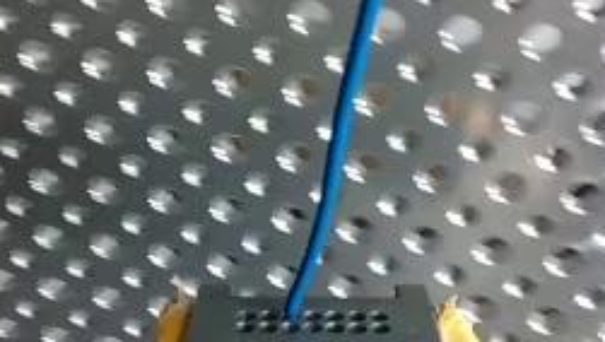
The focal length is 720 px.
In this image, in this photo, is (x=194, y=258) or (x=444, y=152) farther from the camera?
(x=194, y=258)

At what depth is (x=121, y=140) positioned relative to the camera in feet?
0.73

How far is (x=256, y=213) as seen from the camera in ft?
0.72

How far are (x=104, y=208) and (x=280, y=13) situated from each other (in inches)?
3.36

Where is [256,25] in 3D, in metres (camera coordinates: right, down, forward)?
(-0.012, -0.039, 0.201)

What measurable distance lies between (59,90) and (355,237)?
0.325 feet

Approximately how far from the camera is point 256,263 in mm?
227

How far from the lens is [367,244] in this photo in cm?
21.7

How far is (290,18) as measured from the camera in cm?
19.8

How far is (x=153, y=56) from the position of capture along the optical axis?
0.689ft

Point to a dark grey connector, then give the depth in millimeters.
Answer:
(312,333), 117 millimeters

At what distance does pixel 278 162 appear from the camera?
0.700 feet

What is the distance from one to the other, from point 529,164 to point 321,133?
0.189 feet

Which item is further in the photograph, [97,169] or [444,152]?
[97,169]

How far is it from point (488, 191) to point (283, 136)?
60mm

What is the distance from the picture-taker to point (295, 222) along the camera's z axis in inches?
8.67

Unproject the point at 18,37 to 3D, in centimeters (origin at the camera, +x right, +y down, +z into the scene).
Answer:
(-8.3, -3.9, 21.6)

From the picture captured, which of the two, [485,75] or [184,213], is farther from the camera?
[184,213]
